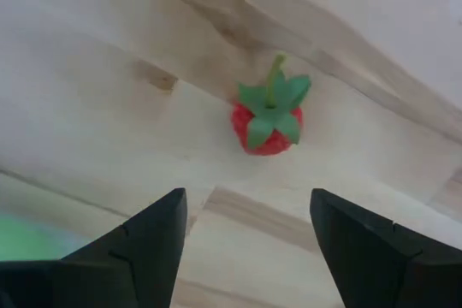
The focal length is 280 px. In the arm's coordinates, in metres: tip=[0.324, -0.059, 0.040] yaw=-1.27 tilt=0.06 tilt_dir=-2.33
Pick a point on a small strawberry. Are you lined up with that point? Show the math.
Small strawberry: at (266, 116)
Where the gripper would land: (246, 152)
Error right in the picture ~ 0.005 m
Error up in the picture ~ 0.028 m
Picture right, in the arm's axes = (cos(yaw), sin(yaw)) = (cos(-1.27), sin(-1.27)) = (0.296, -0.955)
Picture up, in the arm's axes = (-sin(yaw), cos(yaw)) = (0.955, 0.296)
Move = error right * picture right + error up * picture up = 0.005 * (0.296, -0.955) + 0.028 * (0.955, 0.296) = (0.028, 0.004) m
Target = tip + move = (0.324, -0.059) + (0.028, 0.004) = (0.352, -0.055) m
Distance to move = sqrt(0.028**2 + 0.004**2) = 0.028 m
Lined up (within 0.02 m)? 0.028 >= 0.02, so no
